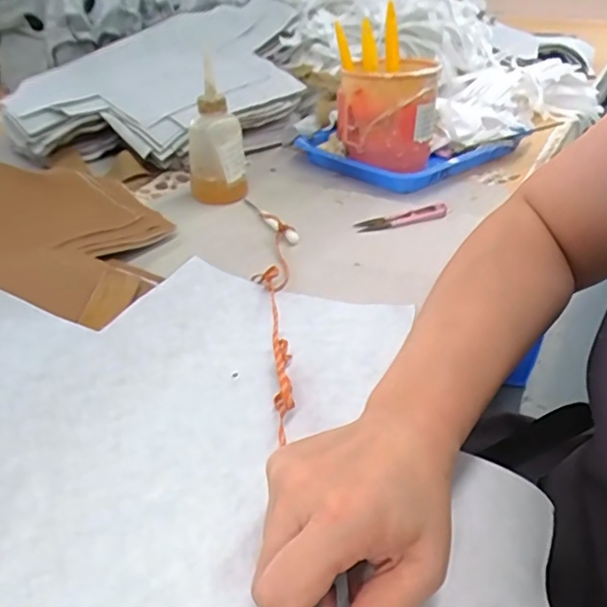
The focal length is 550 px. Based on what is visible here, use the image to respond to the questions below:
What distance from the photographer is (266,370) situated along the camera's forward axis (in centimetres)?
38.1

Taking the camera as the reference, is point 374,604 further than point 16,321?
No

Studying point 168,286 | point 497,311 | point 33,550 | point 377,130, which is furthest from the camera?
point 377,130

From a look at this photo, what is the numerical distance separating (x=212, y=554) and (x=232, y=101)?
25.63 inches

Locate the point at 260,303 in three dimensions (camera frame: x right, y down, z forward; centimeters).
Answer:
(-3.6, 0.0, 45.3)

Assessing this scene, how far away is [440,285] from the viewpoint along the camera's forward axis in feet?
1.109

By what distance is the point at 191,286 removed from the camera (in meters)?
0.456

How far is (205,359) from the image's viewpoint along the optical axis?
389mm

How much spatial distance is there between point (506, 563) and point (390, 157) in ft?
1.653

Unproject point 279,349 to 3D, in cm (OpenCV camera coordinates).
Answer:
(-1.7, 3.2, 37.7)

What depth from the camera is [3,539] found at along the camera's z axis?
267 millimetres

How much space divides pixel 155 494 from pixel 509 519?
187 mm

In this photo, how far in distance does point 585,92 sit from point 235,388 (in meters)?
0.844

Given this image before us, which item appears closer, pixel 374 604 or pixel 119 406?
pixel 374 604

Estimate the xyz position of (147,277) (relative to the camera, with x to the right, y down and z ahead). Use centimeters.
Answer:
(-13.5, -2.3, 47.2)

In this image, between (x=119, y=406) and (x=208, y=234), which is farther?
(x=208, y=234)

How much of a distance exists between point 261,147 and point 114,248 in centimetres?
34.1

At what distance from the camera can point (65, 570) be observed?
258mm

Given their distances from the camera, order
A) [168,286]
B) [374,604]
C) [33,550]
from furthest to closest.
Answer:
[168,286] > [33,550] > [374,604]

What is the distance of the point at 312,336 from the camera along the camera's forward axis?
0.409m

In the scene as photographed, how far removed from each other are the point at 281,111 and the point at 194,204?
0.233 metres

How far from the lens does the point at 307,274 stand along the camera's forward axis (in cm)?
49.3

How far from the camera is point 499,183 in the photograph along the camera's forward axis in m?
0.664
